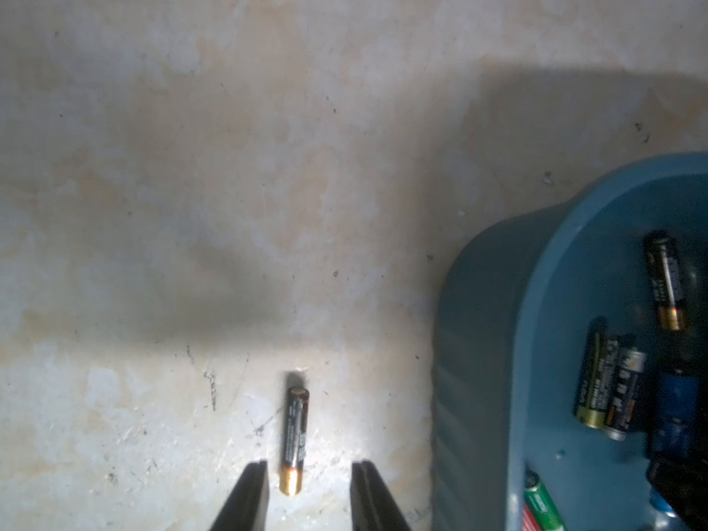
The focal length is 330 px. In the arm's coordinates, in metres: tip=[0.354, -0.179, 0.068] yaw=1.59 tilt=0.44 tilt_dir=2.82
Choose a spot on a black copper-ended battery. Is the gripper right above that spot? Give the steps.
Black copper-ended battery: pixel (298, 395)
Going straight down, the gripper lands at: (302, 412)
Error right in the image ≈ -0.002 m
Error up in the image ≈ 0.007 m
Image right, in the arm's axes = (cos(yaw), sin(yaw)) = (cos(1.59), sin(1.59)) = (-0.019, 1.000)
Image up, in the arm's axes = (-sin(yaw), cos(yaw)) = (-1.000, -0.019)
Move = error right × image right + error up × image up = -0.002 × (-0.019, 1.000) + 0.007 × (-1.000, -0.019) = (-0.007, -0.002) m
New position = tip + move = (0.354, -0.179) + (-0.007, -0.002) = (0.347, -0.181) m
Length of the move = √((-0.007)² + (-0.002)²) = 0.007 m
Lined up (within 0.02 m)? 0.007 < 0.02, so yes
